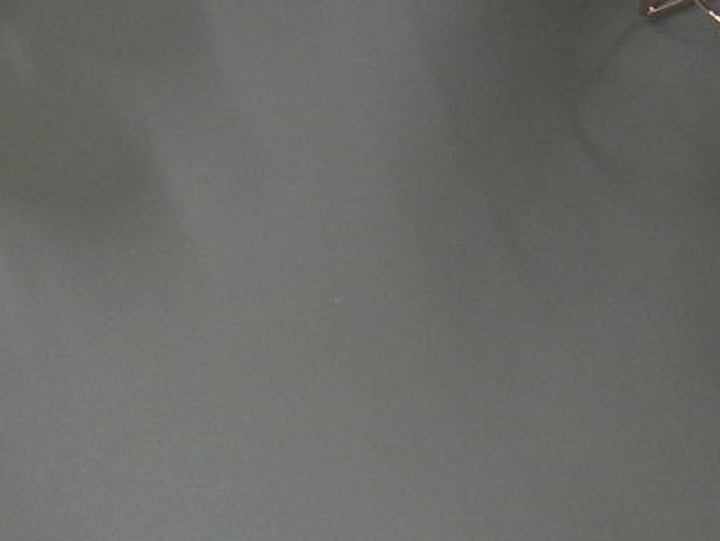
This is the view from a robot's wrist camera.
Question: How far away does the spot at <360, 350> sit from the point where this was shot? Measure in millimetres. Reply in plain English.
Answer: In this image, the depth of the spot at <360, 350> is roughly 381 millimeters.

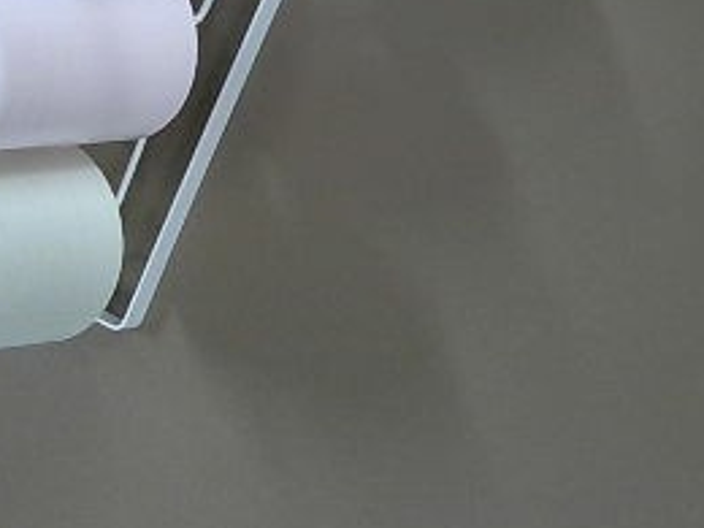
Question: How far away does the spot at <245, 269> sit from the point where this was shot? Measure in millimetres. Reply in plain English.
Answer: In this image, the depth of the spot at <245, 269> is roughly 527 millimeters.

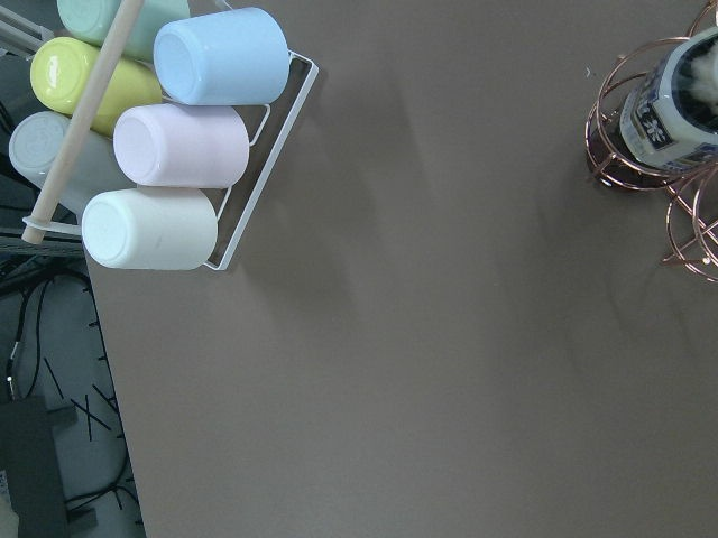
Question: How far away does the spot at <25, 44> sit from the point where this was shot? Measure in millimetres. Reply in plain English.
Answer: In this image, the depth of the spot at <25, 44> is roughly 570 millimeters.

